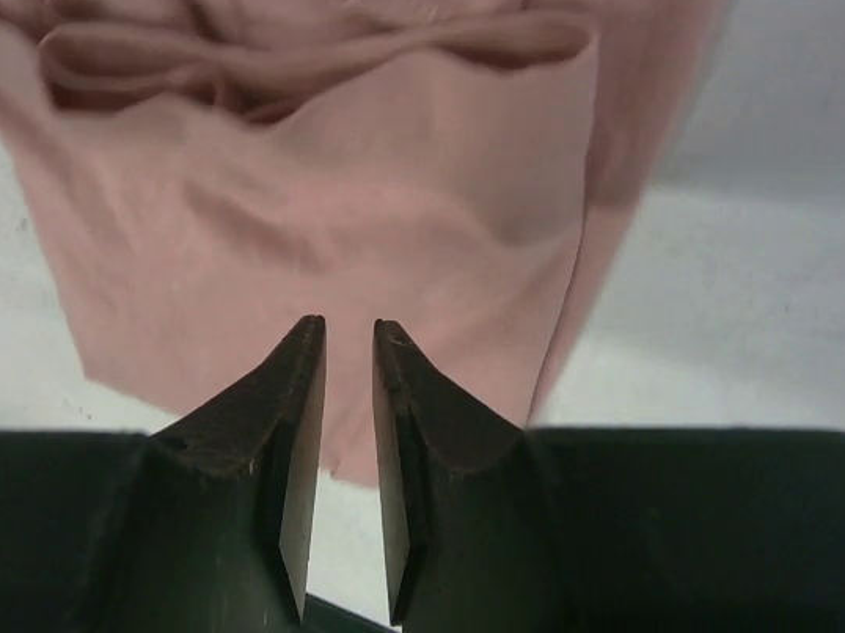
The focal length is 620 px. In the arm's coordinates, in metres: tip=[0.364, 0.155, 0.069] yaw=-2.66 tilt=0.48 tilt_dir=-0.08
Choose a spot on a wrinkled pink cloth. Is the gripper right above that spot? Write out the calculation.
Wrinkled pink cloth: pixel (333, 193)
Spot straight below the gripper: (416, 228)
Offset right in the image ≈ -0.027 m
Offset up in the image ≈ 0.006 m
Image right, in the arm's axes = (cos(yaw), sin(yaw)) = (cos(-2.66), sin(-2.66)) = (-0.886, -0.463)
Image up, in the arm's axes = (-sin(yaw), cos(yaw)) = (0.463, -0.886)
Move = offset right × image right + offset up × image up = -0.027 × (-0.886, -0.463) + 0.006 × (0.463, -0.886) = (0.027, 0.007) m
New position = tip + move = (0.364, 0.155) + (0.027, 0.007) = (0.391, 0.162) m
Distance to move = √(0.027² + 0.007²) = 0.028 m
Lined up (within 0.02 m)? 0.028 ≥ 0.02, so no
